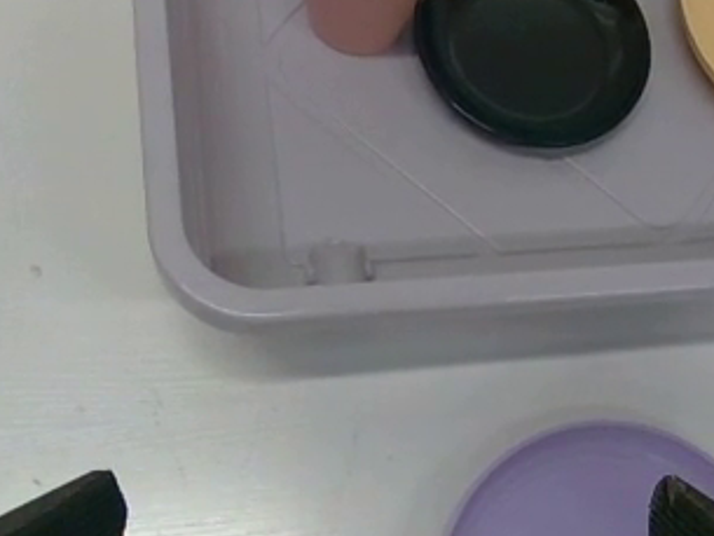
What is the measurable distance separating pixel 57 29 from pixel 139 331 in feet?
0.629

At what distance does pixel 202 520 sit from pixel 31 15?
31.4 centimetres

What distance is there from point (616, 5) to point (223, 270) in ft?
0.989

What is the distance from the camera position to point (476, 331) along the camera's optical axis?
52.8 cm

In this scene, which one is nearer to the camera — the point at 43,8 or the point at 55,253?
the point at 55,253

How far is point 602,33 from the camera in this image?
0.595 meters

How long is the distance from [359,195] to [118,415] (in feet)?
0.607

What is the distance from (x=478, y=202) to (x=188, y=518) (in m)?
0.247

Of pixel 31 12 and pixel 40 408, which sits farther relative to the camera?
pixel 31 12

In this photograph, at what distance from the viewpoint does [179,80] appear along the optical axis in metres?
0.463

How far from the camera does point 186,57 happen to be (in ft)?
1.660

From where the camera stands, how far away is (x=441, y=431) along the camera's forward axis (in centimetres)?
50.5

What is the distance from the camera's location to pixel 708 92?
23.62 inches

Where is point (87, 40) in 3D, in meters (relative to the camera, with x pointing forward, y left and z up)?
(0.569, 0.157, 0.131)

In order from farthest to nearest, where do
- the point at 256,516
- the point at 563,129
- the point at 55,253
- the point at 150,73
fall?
the point at 563,129 > the point at 55,253 > the point at 256,516 > the point at 150,73

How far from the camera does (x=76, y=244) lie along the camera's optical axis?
1.717 ft

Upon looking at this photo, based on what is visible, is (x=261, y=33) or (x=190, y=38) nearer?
(x=190, y=38)

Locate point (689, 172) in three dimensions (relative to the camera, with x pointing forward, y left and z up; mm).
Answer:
(578, -210, 60)

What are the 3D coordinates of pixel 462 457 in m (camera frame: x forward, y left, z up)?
(0.501, -0.059, -0.105)

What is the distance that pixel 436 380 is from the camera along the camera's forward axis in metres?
0.515

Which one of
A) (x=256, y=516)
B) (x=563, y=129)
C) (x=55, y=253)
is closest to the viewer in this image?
(x=256, y=516)

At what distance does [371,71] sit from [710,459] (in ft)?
1.006

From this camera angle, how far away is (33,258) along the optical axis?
1.701 feet
